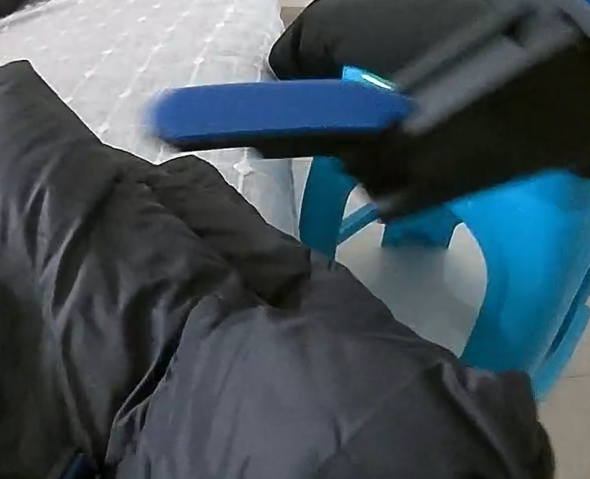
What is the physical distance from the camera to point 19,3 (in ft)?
3.32

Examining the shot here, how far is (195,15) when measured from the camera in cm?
75.2

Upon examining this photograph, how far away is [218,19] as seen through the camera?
2.392ft

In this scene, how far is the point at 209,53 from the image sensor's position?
604mm

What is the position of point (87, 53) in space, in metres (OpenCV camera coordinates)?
(-0.296, -0.291, 0.652)

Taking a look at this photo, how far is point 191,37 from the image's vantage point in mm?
662

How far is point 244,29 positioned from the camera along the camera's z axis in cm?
68.1

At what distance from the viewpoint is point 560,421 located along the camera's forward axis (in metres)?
0.79

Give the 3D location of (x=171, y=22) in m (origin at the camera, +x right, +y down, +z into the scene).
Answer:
(-0.189, -0.361, 0.731)

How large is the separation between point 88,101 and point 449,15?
388 mm

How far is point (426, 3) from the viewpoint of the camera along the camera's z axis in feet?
1.37

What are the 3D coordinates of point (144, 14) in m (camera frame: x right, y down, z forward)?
(-0.249, -0.408, 0.779)

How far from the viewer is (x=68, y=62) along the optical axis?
630mm
